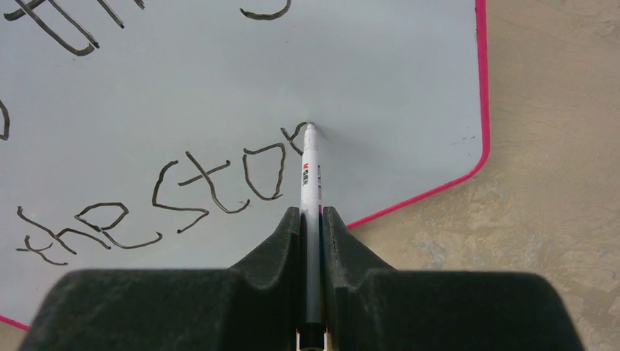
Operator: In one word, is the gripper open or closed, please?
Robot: Closed
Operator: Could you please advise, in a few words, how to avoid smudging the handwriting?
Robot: Avoid rubbing the written strokes.
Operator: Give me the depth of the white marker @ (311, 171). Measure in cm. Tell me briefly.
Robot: Looks like 16.0 cm.
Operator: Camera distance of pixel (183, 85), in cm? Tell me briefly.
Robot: 16.7 cm or so.
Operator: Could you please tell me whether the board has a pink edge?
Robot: Yes, the board has a pink edge.
